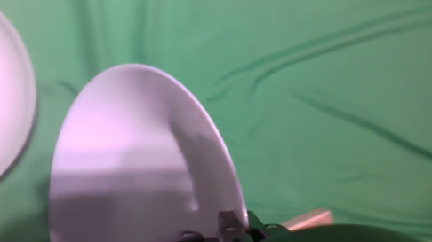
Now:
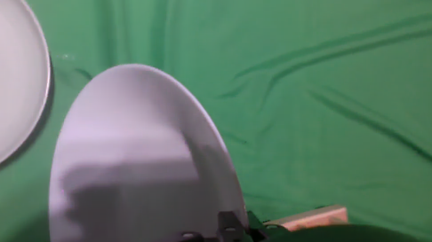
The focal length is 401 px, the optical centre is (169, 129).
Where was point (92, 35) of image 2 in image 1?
[74, 48]
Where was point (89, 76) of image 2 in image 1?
[74, 88]
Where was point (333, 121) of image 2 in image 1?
[316, 117]
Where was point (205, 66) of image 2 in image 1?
[189, 71]
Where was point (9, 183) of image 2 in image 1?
out of view
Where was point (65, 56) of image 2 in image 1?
[48, 71]
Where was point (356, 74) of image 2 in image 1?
[334, 69]
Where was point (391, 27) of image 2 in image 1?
[364, 23]
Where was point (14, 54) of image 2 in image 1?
out of view
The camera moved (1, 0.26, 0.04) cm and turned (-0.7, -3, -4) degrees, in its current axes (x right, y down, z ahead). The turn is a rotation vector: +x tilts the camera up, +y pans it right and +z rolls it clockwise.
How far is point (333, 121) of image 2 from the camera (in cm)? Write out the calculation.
Same point in image 1: (316, 117)
Lens distortion: small
Without the rotation = (316, 117) rotated by (0.7, 3, 4) degrees = (341, 123)
Parallax in x = 341 − 333 = 8 px, too small to triangulate
Estimated depth ≈ 49.6 cm
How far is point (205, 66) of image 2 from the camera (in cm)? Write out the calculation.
Same point in image 1: (189, 71)
Lens distortion: small
Without the rotation = (189, 71) rotated by (0.7, 3, 4) degrees = (214, 68)
Parallax in x = 214 − 205 = 9 px, too small to triangulate
Estimated depth ≈ 45.0 cm
